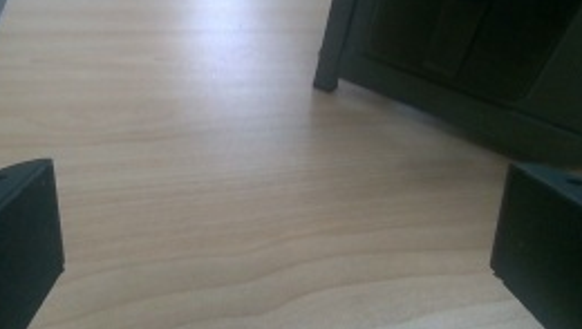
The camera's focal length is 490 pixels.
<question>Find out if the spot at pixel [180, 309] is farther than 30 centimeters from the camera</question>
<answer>nope</answer>
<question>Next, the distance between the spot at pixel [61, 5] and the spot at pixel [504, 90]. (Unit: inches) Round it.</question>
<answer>Roughly 10 inches in a straight line.</answer>
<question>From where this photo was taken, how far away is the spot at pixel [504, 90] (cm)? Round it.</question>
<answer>19 centimeters, roughly.</answer>
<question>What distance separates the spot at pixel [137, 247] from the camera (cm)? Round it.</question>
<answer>About 15 centimeters from the camera.</answer>
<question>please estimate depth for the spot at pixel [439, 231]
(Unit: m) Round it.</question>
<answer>About 0.18 meters from the camera.</answer>
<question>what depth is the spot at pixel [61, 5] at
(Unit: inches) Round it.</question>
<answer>About 11 inches from the camera.</answer>
